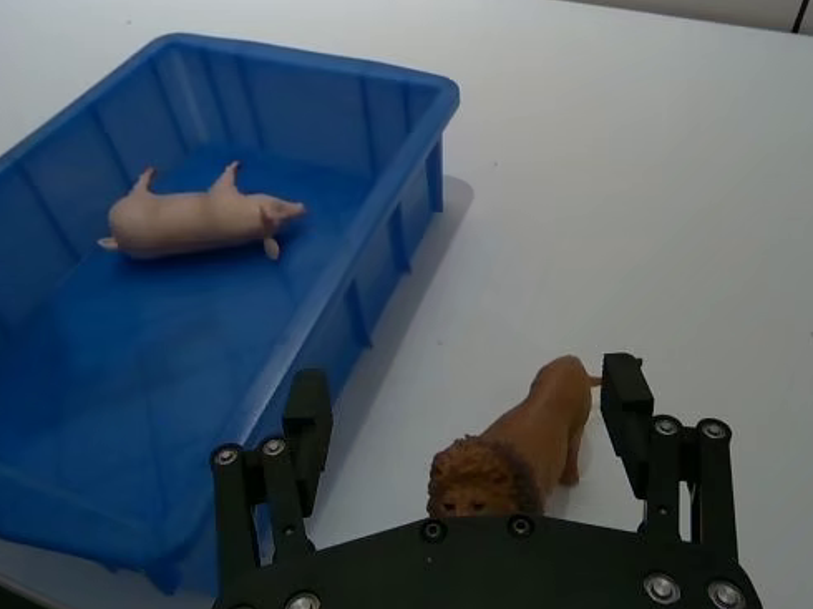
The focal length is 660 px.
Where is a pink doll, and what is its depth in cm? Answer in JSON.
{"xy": [193, 218], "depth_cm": 31.7}
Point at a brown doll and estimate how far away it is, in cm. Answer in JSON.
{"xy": [525, 445], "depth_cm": 20.4}
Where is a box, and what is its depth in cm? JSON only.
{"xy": [319, 67], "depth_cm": 33.8}
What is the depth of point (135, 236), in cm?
31.5
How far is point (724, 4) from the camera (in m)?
0.501
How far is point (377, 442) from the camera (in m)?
0.264
